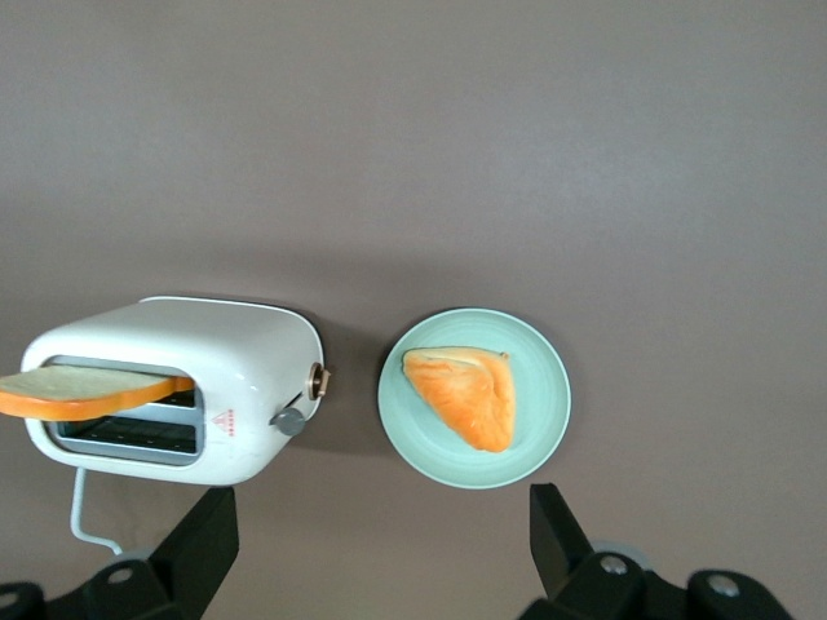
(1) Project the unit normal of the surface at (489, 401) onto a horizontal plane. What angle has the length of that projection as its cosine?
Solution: ~53°
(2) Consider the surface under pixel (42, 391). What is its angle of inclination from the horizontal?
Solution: ~87°
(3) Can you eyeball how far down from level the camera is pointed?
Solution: ~77°
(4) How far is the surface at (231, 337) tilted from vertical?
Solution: ~2°
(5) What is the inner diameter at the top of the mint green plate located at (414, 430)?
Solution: ~0.19 meters
